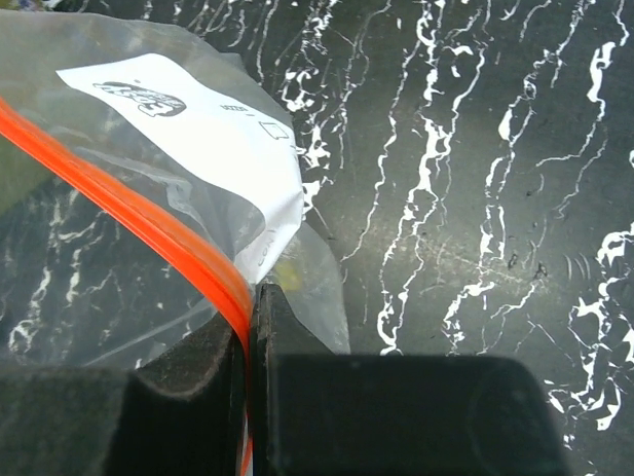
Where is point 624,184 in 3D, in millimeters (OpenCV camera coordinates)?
(238, -42, 367)

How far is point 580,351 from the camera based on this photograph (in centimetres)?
35.4

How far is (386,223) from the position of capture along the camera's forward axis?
1.270ft

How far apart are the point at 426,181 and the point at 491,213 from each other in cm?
5.8

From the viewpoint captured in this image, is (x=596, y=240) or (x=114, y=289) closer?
(x=596, y=240)

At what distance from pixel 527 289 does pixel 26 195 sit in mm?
484

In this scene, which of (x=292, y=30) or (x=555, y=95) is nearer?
(x=555, y=95)

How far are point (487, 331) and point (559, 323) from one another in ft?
0.174

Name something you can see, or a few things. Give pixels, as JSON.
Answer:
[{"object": "white label", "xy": [201, 134]}, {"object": "zipper", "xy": [100, 185]}]

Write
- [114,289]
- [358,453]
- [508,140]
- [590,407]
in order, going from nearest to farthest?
[358,453], [590,407], [508,140], [114,289]

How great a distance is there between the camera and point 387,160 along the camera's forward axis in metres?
0.395

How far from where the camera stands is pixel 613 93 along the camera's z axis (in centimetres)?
37.8

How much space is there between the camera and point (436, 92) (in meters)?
0.397

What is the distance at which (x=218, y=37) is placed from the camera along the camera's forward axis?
43.5cm

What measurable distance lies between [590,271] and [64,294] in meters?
0.465

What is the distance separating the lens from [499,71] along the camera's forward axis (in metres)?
0.393

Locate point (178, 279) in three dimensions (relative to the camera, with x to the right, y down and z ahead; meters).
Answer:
(-0.130, 0.038, 0.406)

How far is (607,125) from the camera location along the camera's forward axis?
37.5cm
